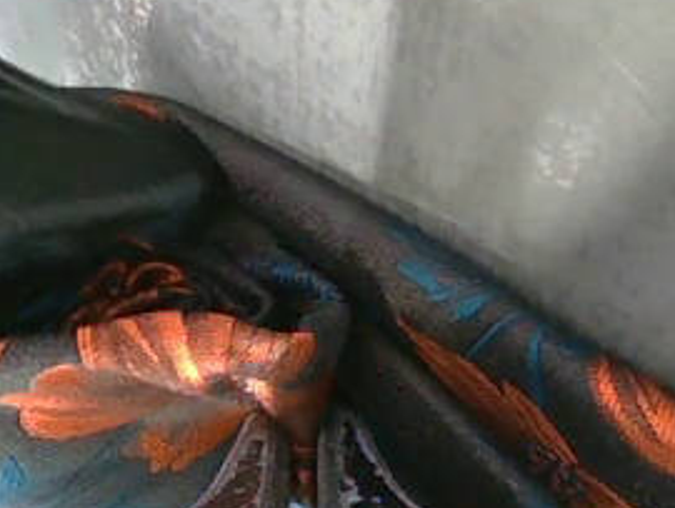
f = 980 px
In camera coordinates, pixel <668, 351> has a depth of 96 mm.
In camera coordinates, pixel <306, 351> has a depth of 119 mm.
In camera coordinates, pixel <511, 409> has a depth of 109 mm.
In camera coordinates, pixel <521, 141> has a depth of 94 mm.
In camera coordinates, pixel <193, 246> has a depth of 130 mm.
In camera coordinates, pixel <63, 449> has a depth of 126 mm.
